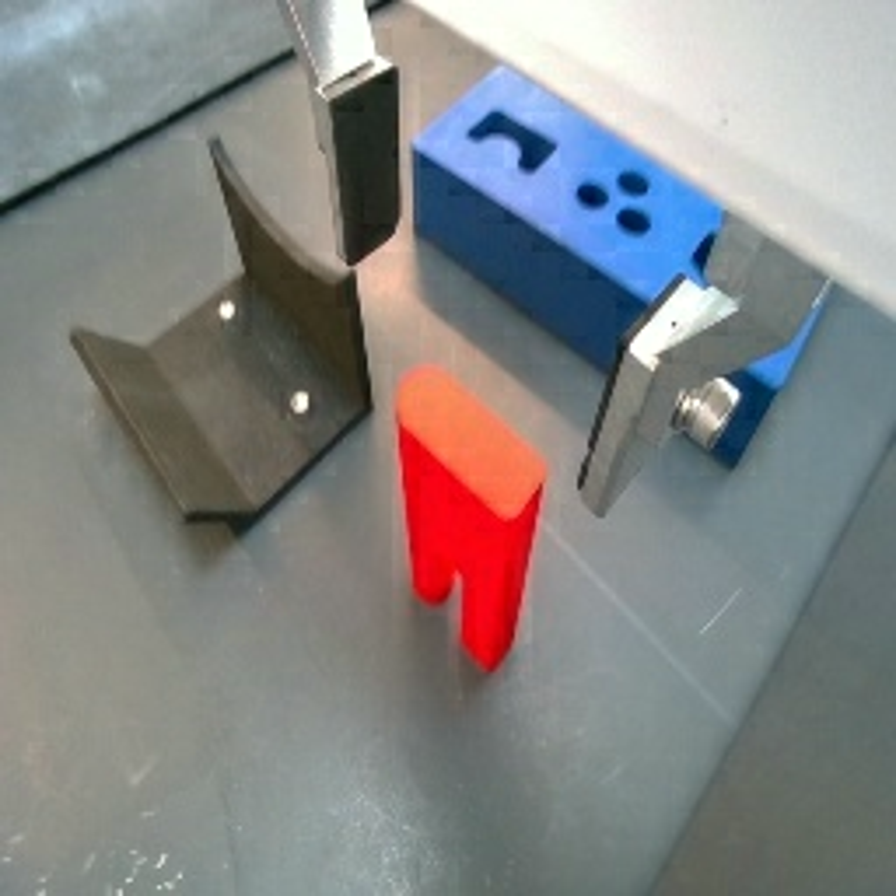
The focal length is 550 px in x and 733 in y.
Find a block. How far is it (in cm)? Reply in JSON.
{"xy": [470, 484], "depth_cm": 16.6}
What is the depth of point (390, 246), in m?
0.369
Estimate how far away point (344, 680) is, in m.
0.241
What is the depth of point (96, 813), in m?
0.219
